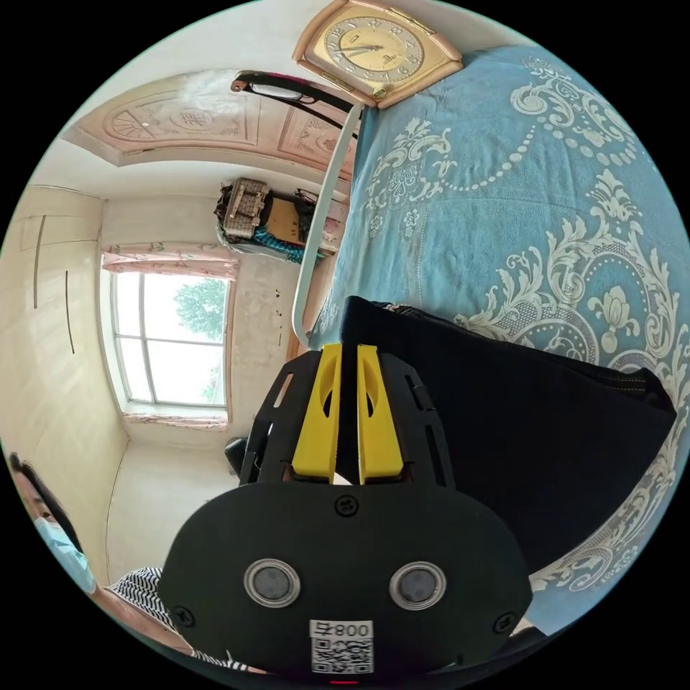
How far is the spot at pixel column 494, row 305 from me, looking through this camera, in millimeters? ~204 millimeters.
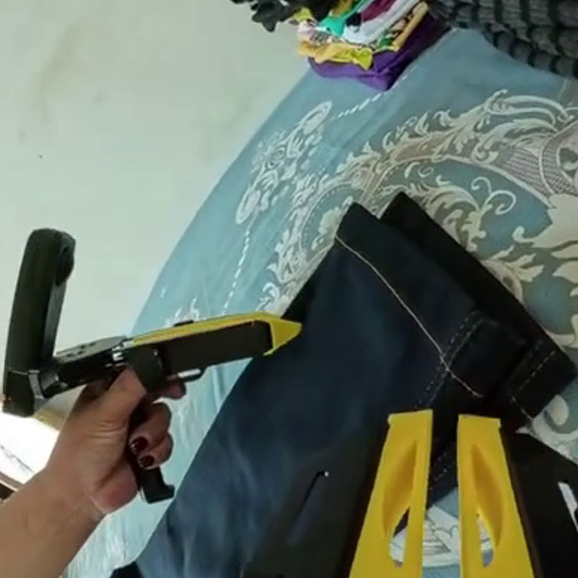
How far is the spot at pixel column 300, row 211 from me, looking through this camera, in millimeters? ~527 millimeters.
